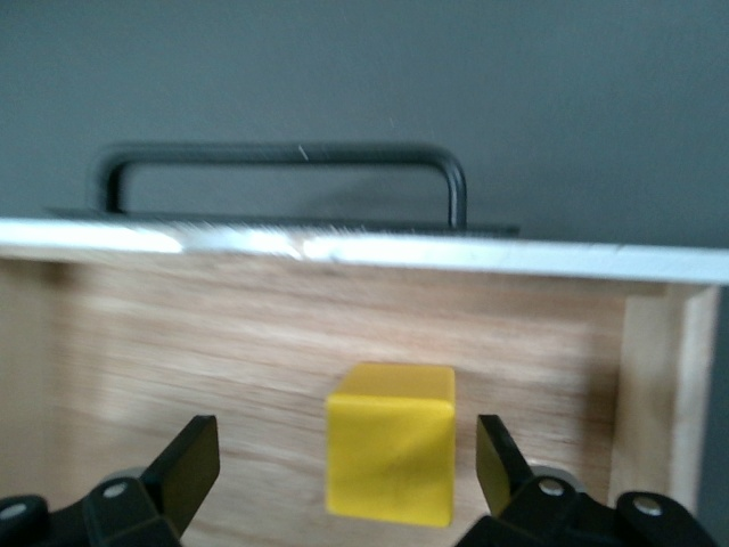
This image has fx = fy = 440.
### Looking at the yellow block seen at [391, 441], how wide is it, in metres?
0.047

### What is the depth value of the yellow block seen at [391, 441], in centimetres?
15.6

